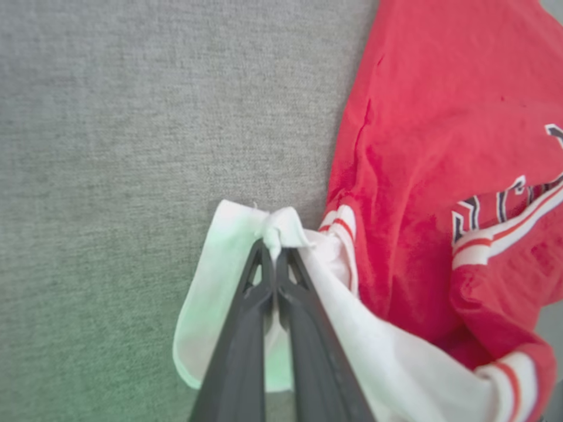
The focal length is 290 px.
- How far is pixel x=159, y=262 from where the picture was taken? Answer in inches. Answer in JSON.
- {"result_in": 4.0}
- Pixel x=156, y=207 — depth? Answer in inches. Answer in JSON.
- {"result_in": 4.0}
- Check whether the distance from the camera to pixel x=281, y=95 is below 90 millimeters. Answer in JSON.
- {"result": false}
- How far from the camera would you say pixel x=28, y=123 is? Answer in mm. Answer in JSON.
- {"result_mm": 90}
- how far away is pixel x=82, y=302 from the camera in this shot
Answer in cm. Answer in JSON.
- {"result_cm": 9.3}
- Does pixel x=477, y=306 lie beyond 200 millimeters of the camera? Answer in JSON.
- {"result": false}
